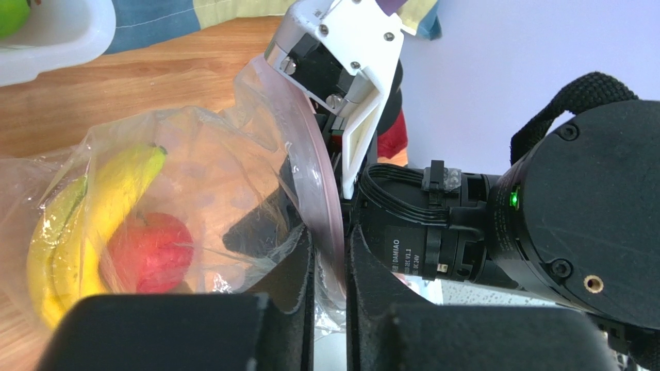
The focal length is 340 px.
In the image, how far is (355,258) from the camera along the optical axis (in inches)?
4.08

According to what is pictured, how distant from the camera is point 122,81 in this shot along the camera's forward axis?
330 millimetres

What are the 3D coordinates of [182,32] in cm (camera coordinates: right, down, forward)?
(-14.1, -14.4, 30.7)

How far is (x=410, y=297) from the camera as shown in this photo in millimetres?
76

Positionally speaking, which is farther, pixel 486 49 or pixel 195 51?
pixel 486 49

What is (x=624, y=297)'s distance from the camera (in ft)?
0.32

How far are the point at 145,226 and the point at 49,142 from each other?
107 millimetres

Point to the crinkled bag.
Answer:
(201, 178)

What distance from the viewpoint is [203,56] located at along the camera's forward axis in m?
0.40

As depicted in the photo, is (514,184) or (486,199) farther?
(486,199)

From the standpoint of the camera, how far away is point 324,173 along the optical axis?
0.13 m

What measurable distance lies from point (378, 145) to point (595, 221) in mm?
581

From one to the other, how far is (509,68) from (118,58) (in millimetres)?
687

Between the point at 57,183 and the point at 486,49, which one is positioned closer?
the point at 57,183

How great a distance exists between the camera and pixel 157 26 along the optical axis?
284 millimetres

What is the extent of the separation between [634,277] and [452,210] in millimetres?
66

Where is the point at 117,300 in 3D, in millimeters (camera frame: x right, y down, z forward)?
(-22, 11, 34)

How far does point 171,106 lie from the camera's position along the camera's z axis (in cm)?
36.9
